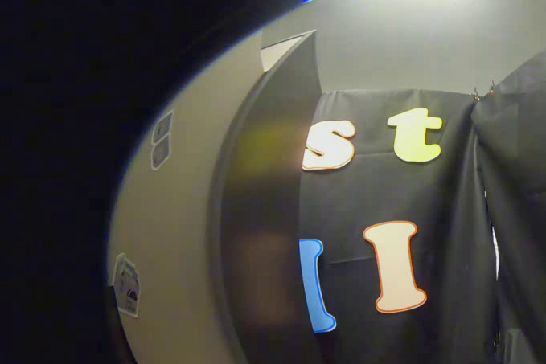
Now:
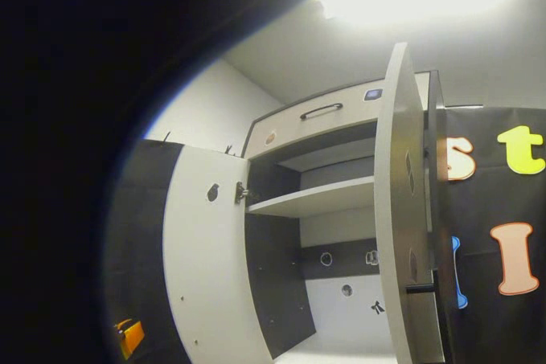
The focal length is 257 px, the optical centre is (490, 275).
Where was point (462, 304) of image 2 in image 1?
[329, 326]
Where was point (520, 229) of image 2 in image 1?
[401, 229]
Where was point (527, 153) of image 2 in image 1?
[419, 137]
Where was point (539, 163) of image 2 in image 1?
[434, 149]
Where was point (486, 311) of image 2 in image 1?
[362, 333]
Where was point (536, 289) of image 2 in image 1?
[424, 304]
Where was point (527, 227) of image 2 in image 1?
[410, 227]
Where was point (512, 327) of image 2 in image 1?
[399, 351]
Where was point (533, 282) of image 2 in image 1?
[419, 295]
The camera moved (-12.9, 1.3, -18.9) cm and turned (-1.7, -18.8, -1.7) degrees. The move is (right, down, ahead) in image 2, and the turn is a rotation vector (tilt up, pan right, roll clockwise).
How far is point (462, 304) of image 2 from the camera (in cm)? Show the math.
Same point in image 1: (329, 326)
Lens distortion: too large to triangulate
Depth by eye ≈ 93.5 cm
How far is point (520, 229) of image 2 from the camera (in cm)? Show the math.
Same point in image 1: (401, 229)
Lens distortion: too large to triangulate
Depth by eye ≈ 98.1 cm
